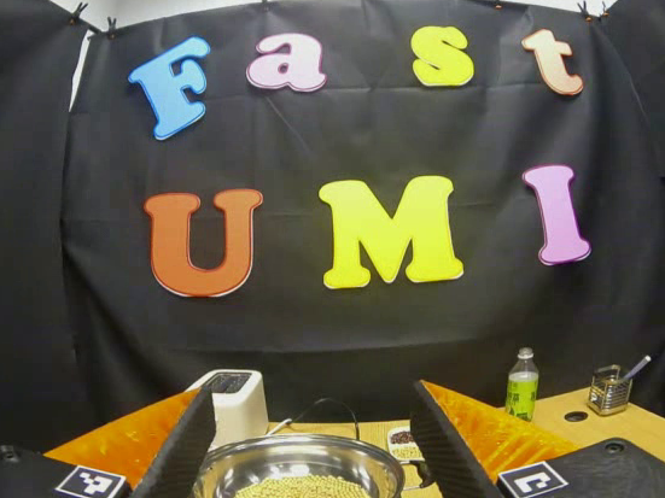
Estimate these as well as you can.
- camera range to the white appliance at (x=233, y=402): 23.0 inches
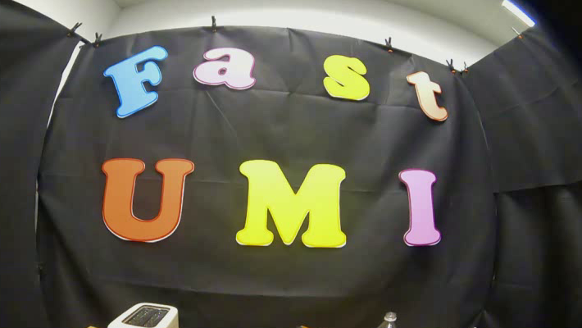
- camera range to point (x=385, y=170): 33.2 inches
